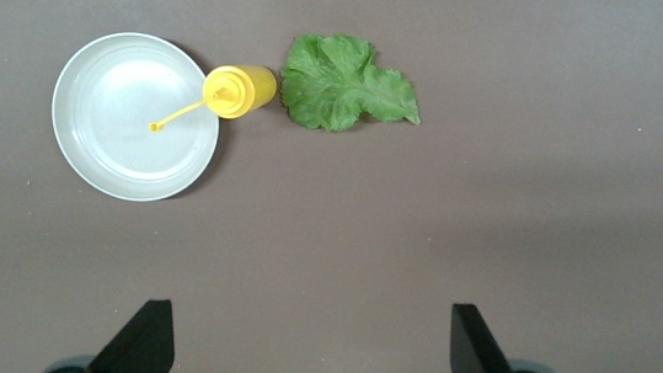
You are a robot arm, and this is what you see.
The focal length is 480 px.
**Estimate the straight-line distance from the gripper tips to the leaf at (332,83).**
412 millimetres

